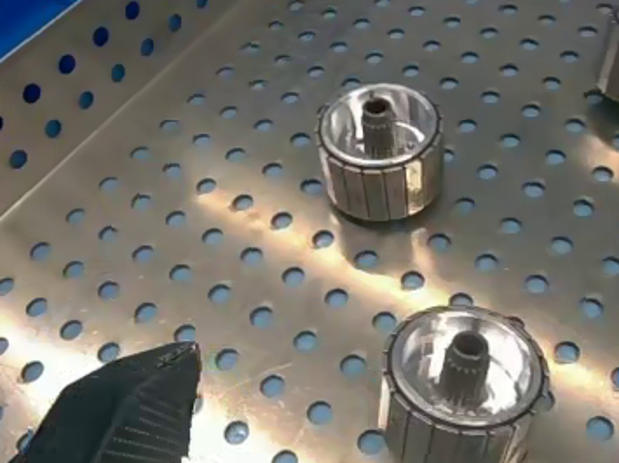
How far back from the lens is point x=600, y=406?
~182 millimetres.

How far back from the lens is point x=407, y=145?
~218 millimetres.

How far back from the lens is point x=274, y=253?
~229 millimetres.

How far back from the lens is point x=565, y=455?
~176 millimetres.

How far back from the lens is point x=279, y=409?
~196 millimetres.

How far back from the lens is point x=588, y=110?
~252 millimetres.

